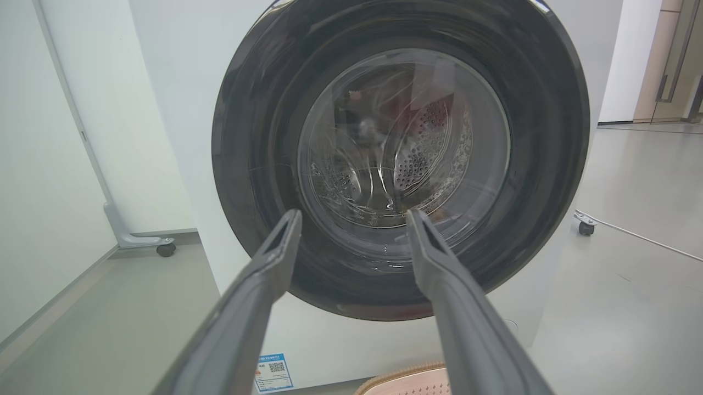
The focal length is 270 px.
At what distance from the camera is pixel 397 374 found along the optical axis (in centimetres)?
45.1

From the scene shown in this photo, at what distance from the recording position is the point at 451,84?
32.4cm

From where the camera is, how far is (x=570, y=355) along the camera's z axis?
0.58 metres

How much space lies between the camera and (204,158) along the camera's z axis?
0.33m

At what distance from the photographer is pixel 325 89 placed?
304 mm

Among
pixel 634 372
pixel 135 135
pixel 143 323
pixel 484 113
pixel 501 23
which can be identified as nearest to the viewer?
pixel 501 23

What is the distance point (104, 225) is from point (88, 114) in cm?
41.4

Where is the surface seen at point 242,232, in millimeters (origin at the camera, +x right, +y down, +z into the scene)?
(-144, 32, 354)

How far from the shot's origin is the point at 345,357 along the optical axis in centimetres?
49.5

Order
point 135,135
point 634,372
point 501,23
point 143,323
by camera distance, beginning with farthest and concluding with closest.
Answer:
point 135,135 → point 143,323 → point 634,372 → point 501,23

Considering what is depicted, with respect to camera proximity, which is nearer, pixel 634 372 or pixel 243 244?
pixel 243 244

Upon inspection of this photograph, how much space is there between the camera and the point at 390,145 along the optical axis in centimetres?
37.4

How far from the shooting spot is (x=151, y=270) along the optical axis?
2.951 ft

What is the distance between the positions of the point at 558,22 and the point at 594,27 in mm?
75

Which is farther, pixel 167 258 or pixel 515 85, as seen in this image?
pixel 167 258

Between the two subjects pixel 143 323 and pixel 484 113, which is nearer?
pixel 484 113

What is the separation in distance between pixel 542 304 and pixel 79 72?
1.43 m

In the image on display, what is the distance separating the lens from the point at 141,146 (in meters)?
0.94

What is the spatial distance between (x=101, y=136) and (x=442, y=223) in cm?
116.5

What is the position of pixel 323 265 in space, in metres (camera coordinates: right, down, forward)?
(-0.041, 0.083, 0.390)

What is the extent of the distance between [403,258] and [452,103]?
0.747ft

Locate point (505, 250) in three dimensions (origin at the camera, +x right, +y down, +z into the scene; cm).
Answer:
(23.6, 6.5, 41.0)

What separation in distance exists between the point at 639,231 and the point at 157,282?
1757 millimetres
